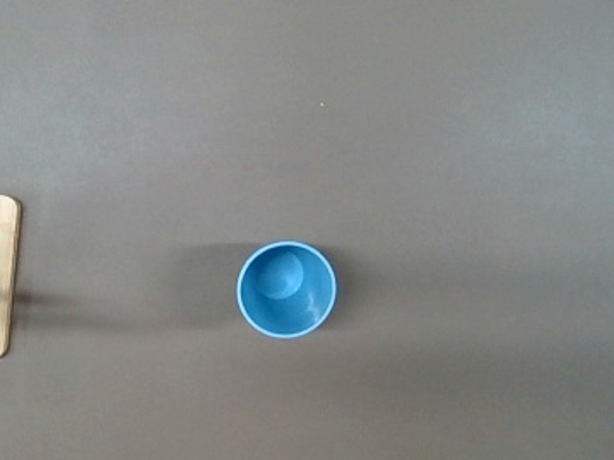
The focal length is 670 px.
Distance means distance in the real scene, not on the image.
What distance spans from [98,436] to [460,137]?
0.456m

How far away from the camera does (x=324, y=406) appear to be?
653 millimetres

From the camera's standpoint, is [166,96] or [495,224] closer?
[166,96]

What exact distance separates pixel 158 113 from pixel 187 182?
70 mm

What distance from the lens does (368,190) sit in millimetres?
646

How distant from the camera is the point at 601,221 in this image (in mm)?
674

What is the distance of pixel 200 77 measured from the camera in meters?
0.622

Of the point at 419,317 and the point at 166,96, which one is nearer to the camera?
the point at 166,96

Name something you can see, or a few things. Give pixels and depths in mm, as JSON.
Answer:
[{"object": "cup", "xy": [284, 293], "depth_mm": 638}]

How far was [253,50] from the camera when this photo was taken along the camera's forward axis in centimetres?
62.6

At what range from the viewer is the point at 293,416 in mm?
650

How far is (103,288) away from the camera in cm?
62.2

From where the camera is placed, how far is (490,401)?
0.672 meters

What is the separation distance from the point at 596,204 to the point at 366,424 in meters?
0.304

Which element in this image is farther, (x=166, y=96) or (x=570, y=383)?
(x=570, y=383)

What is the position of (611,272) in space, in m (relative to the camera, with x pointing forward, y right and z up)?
(0.678, 0.290, -0.042)

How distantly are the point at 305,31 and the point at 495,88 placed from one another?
185mm

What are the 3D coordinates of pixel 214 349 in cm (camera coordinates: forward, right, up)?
(63.8, -9.0, -11.7)
